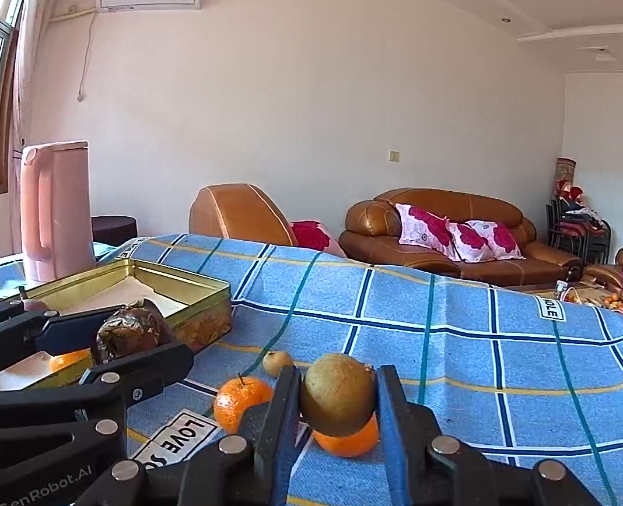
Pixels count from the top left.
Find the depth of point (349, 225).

2.81 metres

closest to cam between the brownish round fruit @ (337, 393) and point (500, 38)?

The brownish round fruit @ (337, 393)

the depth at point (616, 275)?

2.28 metres

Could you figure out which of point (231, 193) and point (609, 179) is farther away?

Point (609, 179)

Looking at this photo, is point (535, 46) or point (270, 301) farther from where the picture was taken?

Point (535, 46)

